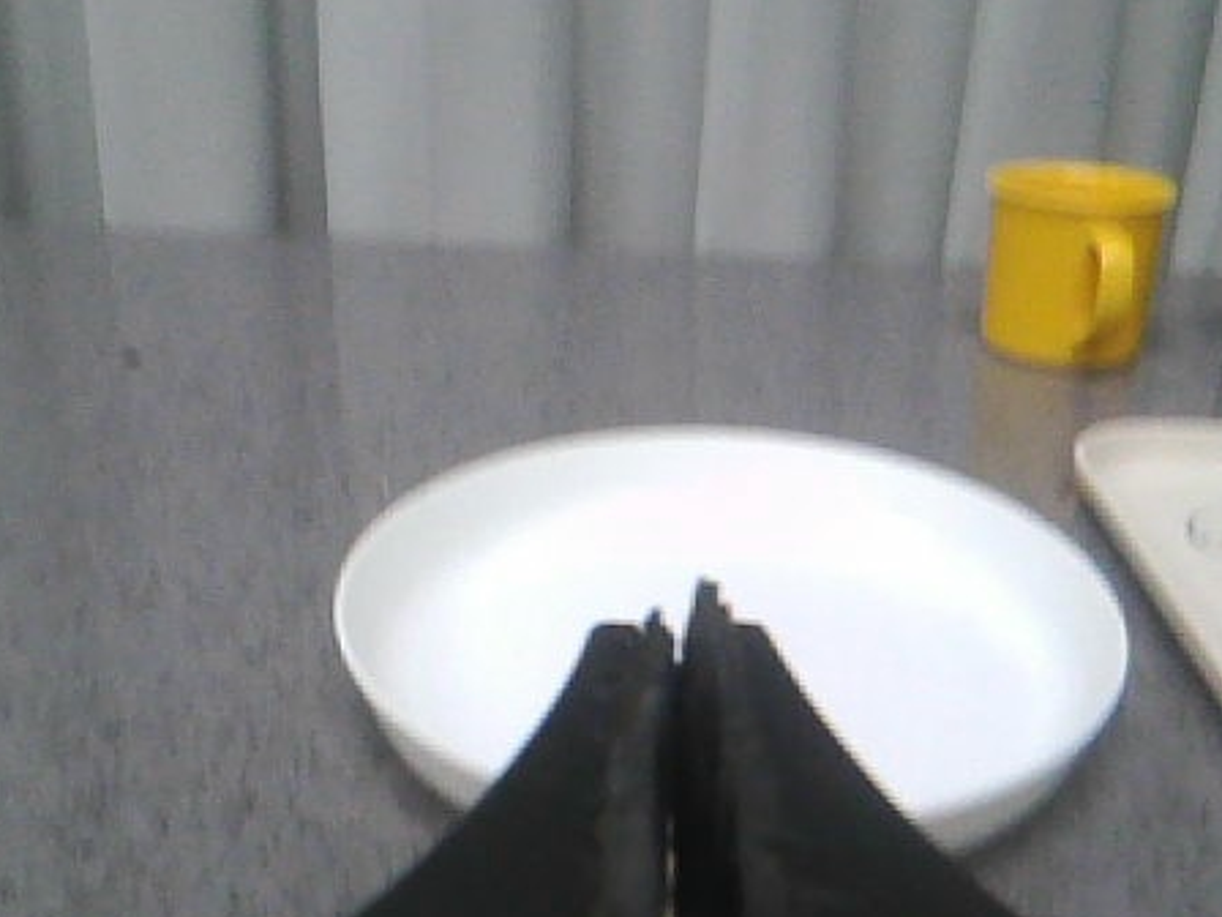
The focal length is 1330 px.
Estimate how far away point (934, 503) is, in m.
0.39
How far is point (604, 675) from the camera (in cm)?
10.4
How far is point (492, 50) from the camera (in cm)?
68.5
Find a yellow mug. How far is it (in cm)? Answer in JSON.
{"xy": [1073, 257], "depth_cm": 53.9}
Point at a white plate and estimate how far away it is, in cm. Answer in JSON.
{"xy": [945, 626], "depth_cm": 34.8}
